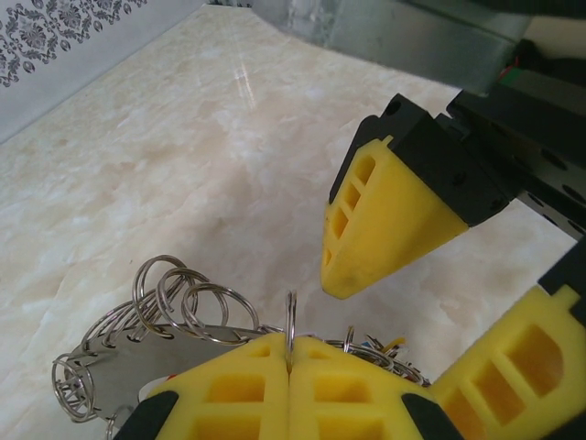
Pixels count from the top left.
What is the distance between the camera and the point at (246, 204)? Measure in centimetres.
31.2 cm
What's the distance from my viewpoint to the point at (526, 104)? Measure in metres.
0.085 m
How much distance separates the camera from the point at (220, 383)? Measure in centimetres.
7.2 cm
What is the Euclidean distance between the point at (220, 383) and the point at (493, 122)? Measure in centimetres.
9.1 cm
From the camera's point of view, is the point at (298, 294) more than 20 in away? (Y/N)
N
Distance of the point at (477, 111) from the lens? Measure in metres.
0.097 m
